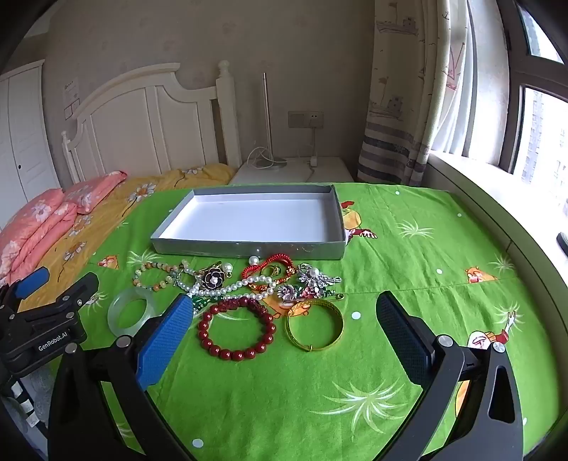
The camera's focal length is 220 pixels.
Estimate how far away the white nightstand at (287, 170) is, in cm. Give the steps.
True size: about 51.0 cm
Endpoints: (237, 171), (347, 169)
Apparent size = sqrt((347 - 237)^2 + (171 - 169)^2) = 110 px
Depth = focal length * true size / apparent size = 220 * 51.0 / 110 = 102.0 cm
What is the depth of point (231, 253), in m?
0.297
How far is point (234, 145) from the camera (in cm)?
104.9
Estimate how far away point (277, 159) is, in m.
1.060
